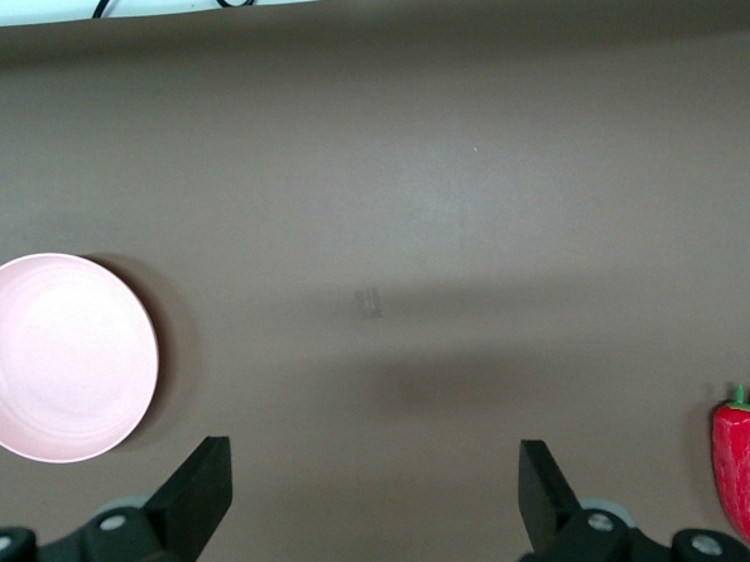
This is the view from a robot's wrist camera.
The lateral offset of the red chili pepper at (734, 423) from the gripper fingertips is 0.29 m to the right.
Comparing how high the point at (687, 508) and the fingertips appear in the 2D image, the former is lower.
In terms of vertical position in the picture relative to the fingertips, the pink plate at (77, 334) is further up.
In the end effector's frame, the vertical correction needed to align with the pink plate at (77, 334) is 0.03 m down.
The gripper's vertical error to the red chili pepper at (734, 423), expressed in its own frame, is 0.10 m down.
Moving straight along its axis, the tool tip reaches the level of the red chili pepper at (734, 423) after 0.25 m.
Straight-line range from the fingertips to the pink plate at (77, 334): 0.44 m.
